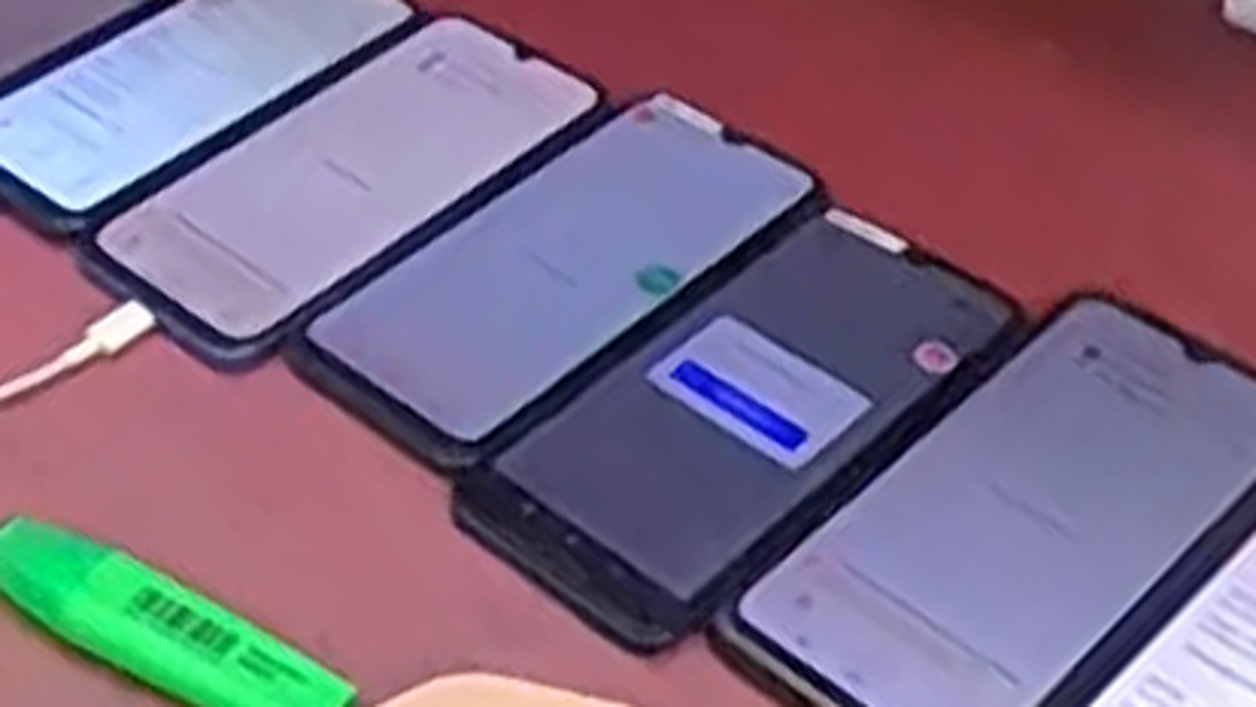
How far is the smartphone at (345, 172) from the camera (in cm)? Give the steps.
Opposite edges: (158, 320), (522, 50)
True span parallel to the image plane ≈ 14.2 cm
Apparent span = √((522 − 158)² + (320 − 50)²) = 453 px
Focal length ≈ 2130 px
Depth = focal length × true span ÷ apparent span = 2130 × 14.2 ÷ 453 = 66.8 cm
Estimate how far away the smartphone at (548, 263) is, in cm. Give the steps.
Opposite edges: (359, 416), (734, 135)
True span parallel to the image plane ≈ 14.0 cm
Apparent span = √((734 − 359)² + (416 − 135)²) = 469 px
Depth = focal length × true span ÷ apparent span = 2130 × 14.0 ÷ 469 = 63.6 cm
